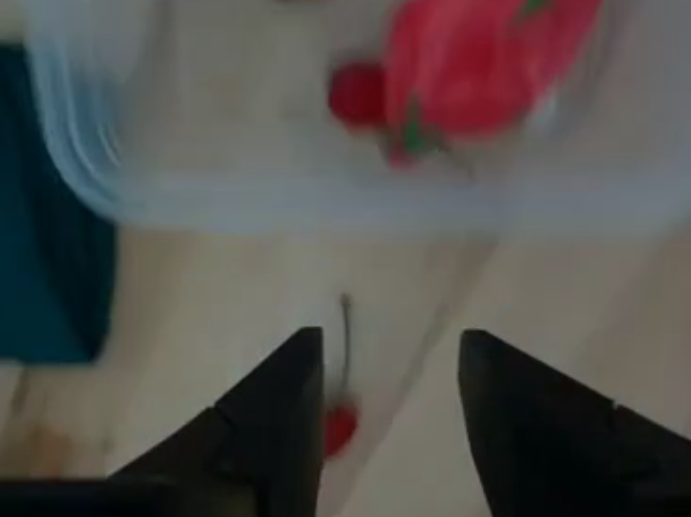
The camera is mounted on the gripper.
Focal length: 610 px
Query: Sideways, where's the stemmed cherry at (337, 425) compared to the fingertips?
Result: left by 0.4 in
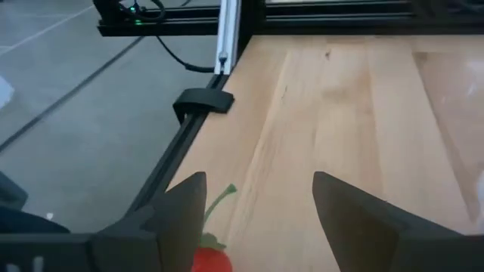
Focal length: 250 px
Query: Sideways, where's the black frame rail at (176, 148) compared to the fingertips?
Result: left by 2.7 in
